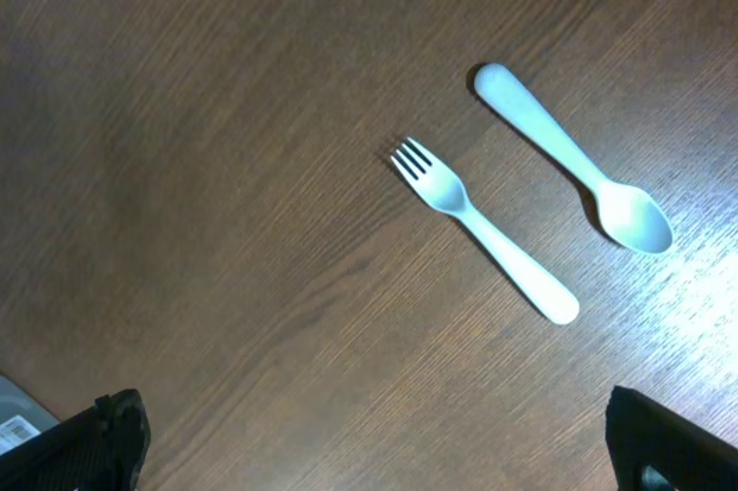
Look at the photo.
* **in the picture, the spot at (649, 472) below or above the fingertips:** below
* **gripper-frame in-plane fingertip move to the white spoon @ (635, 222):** 16.9 cm right, 3.1 cm down
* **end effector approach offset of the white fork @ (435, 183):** 21.2 cm
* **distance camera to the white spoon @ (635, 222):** 28.3 cm
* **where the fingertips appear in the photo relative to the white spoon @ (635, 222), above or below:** below
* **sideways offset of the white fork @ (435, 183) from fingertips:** 4.4 cm right
